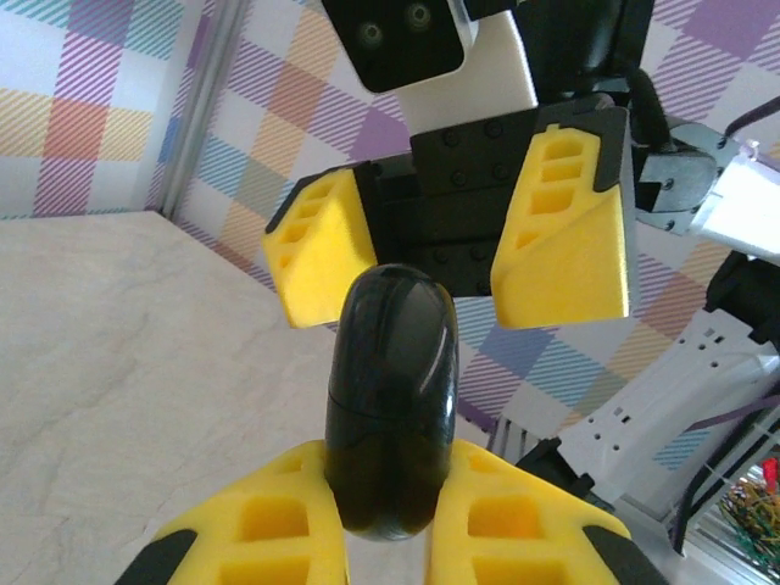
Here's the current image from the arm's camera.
Can you estimate how long the charging case seen at 391,390 is? Answer: 4.4 centimeters
Would you mind estimating how wide the charging case seen at 391,390 is? Answer: 2.0 centimeters
